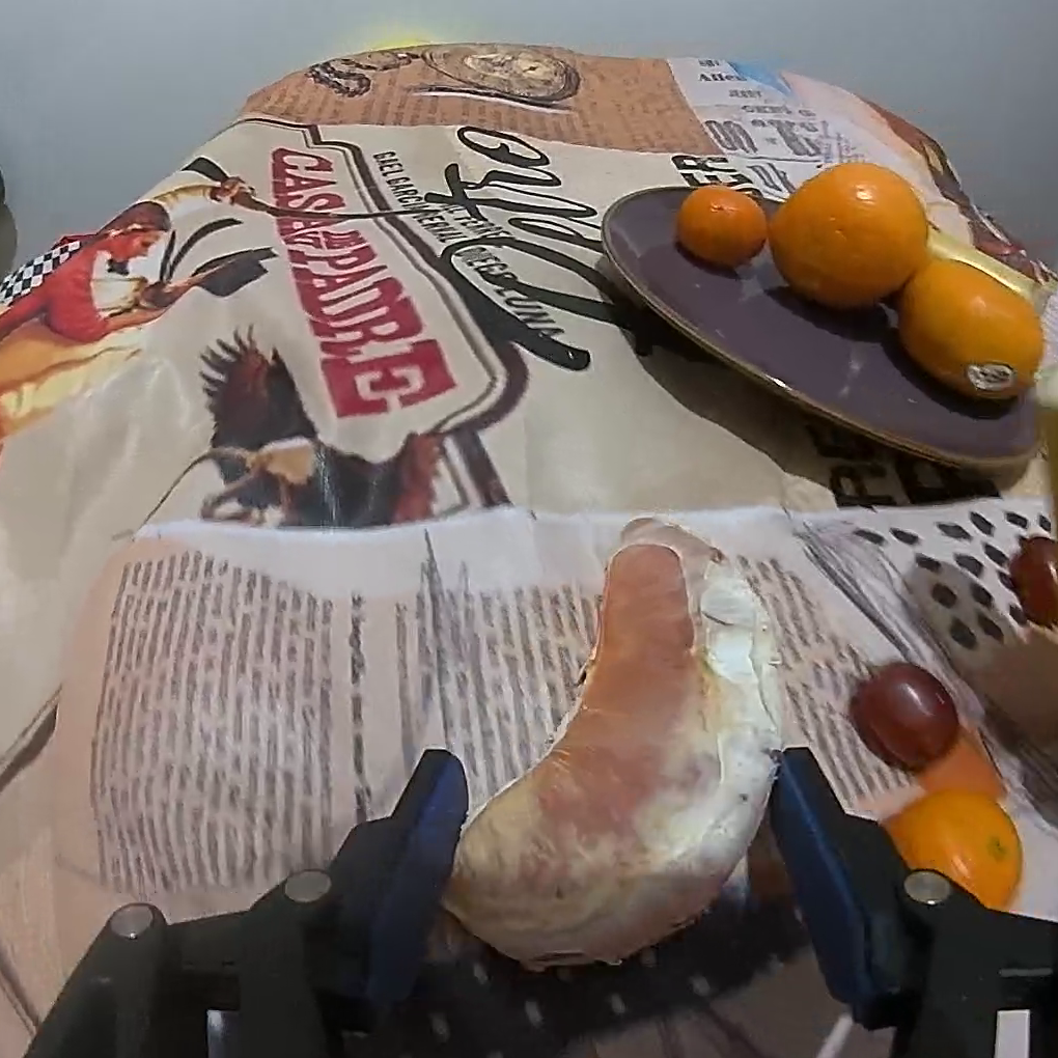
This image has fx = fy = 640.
(1) Is it wrong to say that the dark red fruit @ (906, 715) sits right of the pink peeled grapefruit wedge from the camera's point of view? Format: JSON
Solution: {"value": "no"}
(2) In this photo, which edge of the pink peeled grapefruit wedge faces toward the red tomato @ (1040, 580): left or right? Format: JSON
Solution: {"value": "right"}
(3) In a largest-first ranking, would it be wrong to place the pink peeled grapefruit wedge behind the dark red fruit @ (906, 715)? Format: JSON
Solution: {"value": "yes"}
(4) When a scanner sweeps this picture from top to bottom, does it reach the red tomato @ (1040, 580) later than the pink peeled grapefruit wedge? Format: JSON
Solution: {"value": "no"}
(5) A helper must lay a rope straight from the camera to one object. Which requires the shortest rope, the pink peeled grapefruit wedge or the red tomato @ (1040, 580)? Format: JSON
Solution: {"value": "the pink peeled grapefruit wedge"}
(6) Suppose a laser rangefinder on the camera measures both. Which reflection returns later, the pink peeled grapefruit wedge or the red tomato @ (1040, 580)? Format: JSON
Solution: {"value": "the red tomato"}
